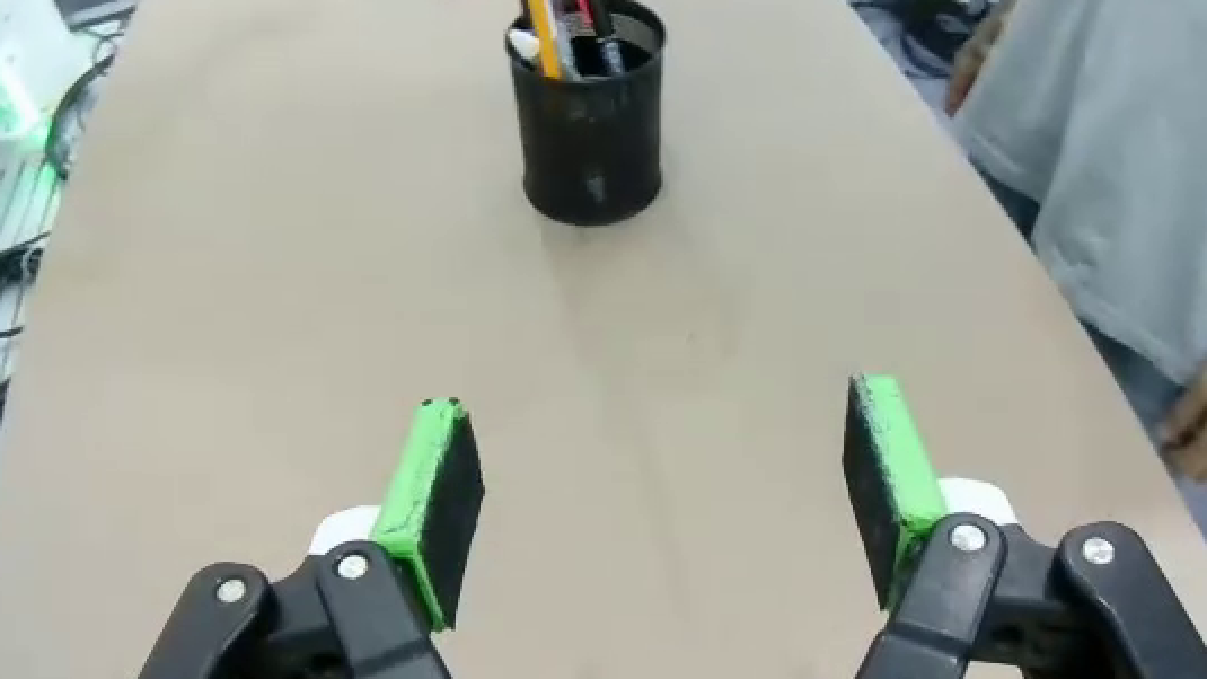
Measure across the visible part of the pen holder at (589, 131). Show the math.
Actual size ≈ 11.0 cm
Edges: (585, 21), (585, 224)
Size in pixels = 224 - 21 = 203 px
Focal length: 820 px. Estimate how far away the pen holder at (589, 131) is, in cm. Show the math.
Depth = focal length × actual size / size in pixels = 820 × 11.0 / 203 = 44.4 cm
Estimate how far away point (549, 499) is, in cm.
33.8
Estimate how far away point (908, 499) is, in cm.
10.3
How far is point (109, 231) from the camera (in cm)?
44.3
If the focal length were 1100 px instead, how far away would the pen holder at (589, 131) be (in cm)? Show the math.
Depth = focal length × actual size / size in pixels = 1100 × 11.0 / 203 = 59.6 cm
